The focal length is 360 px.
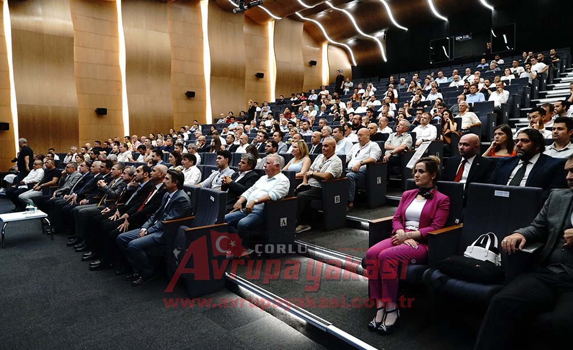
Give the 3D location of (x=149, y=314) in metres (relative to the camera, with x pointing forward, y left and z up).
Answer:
(2.10, 0.79, -0.81)

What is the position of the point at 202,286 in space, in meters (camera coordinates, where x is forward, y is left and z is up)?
(2.31, 0.54, -0.71)

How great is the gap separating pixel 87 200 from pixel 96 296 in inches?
72.2

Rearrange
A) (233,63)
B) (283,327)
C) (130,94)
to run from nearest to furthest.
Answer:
(283,327), (130,94), (233,63)

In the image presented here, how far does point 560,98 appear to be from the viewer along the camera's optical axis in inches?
207

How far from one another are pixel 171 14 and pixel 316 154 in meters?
7.84

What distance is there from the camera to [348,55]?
47.4 feet

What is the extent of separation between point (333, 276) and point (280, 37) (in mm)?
10938

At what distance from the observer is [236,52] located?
426 inches

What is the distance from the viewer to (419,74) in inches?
413

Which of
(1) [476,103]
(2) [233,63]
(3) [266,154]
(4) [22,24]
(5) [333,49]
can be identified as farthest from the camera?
(5) [333,49]

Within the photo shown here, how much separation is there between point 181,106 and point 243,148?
542cm

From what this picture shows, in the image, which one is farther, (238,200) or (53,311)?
(238,200)

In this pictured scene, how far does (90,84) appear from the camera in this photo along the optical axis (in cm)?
852

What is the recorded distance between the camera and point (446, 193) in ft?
6.66

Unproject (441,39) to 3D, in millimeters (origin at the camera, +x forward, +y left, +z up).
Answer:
(11445, -4905, 4288)

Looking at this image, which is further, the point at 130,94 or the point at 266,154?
the point at 130,94

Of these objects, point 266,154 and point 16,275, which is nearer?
point 16,275

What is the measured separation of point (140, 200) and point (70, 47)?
272 inches

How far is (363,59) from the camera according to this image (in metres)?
14.1

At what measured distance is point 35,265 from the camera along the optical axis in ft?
9.95

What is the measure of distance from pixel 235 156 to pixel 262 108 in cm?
529

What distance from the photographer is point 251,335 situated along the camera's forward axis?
185 centimetres
